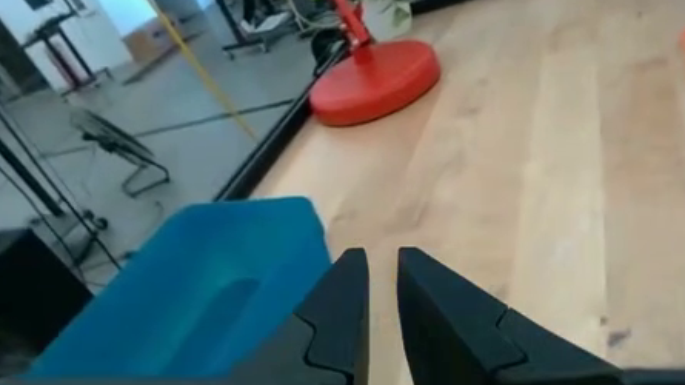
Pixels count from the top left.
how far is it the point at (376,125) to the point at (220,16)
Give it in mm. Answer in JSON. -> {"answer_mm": 4839}
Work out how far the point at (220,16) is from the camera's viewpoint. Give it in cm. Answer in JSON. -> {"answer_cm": 485.4}
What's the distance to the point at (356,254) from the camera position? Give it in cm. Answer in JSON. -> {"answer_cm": 10.3}
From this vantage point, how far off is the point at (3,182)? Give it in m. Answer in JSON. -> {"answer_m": 2.545}
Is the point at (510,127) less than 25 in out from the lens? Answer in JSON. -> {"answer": true}
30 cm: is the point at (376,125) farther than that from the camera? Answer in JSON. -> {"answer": true}
